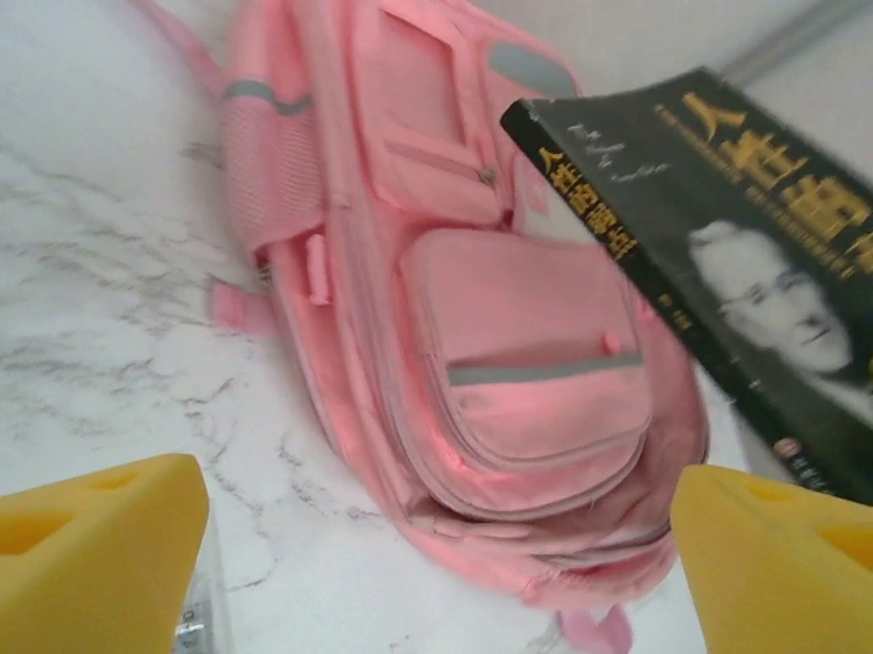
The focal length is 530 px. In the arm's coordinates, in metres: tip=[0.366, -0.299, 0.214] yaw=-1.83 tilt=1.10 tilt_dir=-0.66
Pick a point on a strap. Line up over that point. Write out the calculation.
Strap: at (580, 623)
Where the gripper would land: (174, 540)
Gap right in the picture ≈ 0.272 m
Gap up in the picture ≈ -0.041 m
Picture right, in the arm's axes = (cos(yaw), sin(yaw)) = (cos(-1.83), sin(-1.83)) = (-0.256, -0.967)
Picture up, in the arm's axes = (-sin(yaw), cos(yaw)) = (0.967, -0.256)
Move = gap right × picture right + gap up × picture up = 0.272 × (-0.256, -0.967) + (-0.041) × (0.967, -0.256) = (-0.109, -0.253) m
Goal = tip + move = (0.366, -0.299) + (-0.109, -0.253) = (0.257, -0.552) m
Distance to move = √((-0.109)² + (-0.253)²) = 0.275 m
Lined up before moving (within 0.02 m)? 0.275 ≥ 0.02, so no
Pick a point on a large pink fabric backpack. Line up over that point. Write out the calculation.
Large pink fabric backpack: at (501, 388)
Where the gripper would land: (174, 540)
Gap right in the picture ≈ 0.138 m
Gap up in the picture ≈ 0.082 m
Picture right, in the arm's axes = (cos(yaw), sin(yaw)) = (cos(-1.83), sin(-1.83)) = (-0.256, -0.967)
Picture up, in the arm's axes = (-sin(yaw), cos(yaw)) = (0.967, -0.256)
Move = gap right × picture right + gap up × picture up = 0.138 × (-0.256, -0.967) + 0.082 × (0.967, -0.256) = (0.044, -0.154) m
Goal = tip + move = (0.366, -0.299) + (0.044, -0.154) = (0.410, -0.453) m
Distance to move = √(0.044² + (-0.154)²) = 0.160 m
Lined up before moving (within 0.02 m)? 0.160 ≥ 0.02, so no
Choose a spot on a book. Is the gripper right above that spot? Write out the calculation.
Book: at (738, 225)
Where the gripper would land: (174, 540)
Gap right in the picture ≈ 0.150 m
Gap up in the picture ≈ 0.121 m
Picture right, in the arm's axes = (cos(yaw), sin(yaw)) = (cos(-1.83), sin(-1.83)) = (-0.256, -0.967)
Picture up, in the arm's axes = (-sin(yaw), cos(yaw)) = (0.967, -0.256)
Move = gap right × picture right + gap up × picture up = 0.150 × (-0.256, -0.967) + 0.121 × (0.967, -0.256) = (0.079, -0.176) m
Goal = tip + move = (0.366, -0.299) + (0.079, -0.176) = (0.445, -0.475) m
Distance to move = √(0.079² + (-0.176)²) = 0.193 m
Lined up (within 0.02 m)? 0.193 ≥ 0.02, so no
